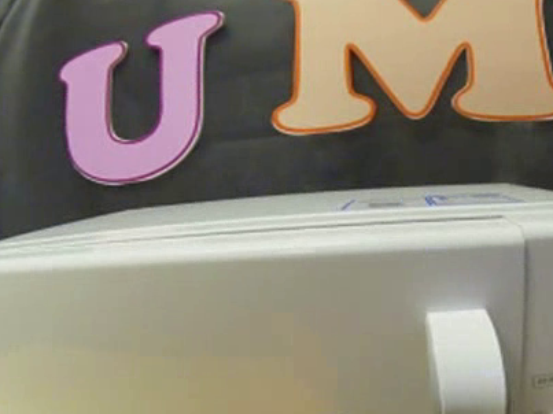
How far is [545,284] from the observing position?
0.12 meters

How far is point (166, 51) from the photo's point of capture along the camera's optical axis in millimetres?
563

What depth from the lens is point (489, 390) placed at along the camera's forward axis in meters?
0.11

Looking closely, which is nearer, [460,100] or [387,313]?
[387,313]

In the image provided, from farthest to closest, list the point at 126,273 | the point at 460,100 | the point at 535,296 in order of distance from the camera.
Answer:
the point at 460,100 > the point at 126,273 > the point at 535,296

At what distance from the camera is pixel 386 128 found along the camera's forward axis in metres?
0.50

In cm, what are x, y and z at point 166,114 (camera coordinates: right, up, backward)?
(-15.6, 14.0, -57.1)

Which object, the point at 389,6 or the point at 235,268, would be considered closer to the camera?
the point at 235,268

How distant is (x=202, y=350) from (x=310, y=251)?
0.06 metres

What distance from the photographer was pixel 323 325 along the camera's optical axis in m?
0.14

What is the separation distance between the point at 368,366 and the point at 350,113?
16.31 inches

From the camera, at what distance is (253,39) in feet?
1.74

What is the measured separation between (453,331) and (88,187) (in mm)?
611

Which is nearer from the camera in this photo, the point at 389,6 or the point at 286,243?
the point at 286,243

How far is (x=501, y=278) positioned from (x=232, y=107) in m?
0.47

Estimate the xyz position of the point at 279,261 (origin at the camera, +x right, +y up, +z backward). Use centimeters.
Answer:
(0.1, -2.0, -14.5)

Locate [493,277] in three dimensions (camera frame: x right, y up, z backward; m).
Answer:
(0.069, -0.025, -0.126)

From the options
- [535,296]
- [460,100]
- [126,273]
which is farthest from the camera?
[460,100]

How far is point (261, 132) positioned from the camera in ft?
1.77

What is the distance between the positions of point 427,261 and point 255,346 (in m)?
0.07

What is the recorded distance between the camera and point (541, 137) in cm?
45.4

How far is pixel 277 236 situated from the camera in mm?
155

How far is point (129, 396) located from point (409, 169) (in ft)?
1.38
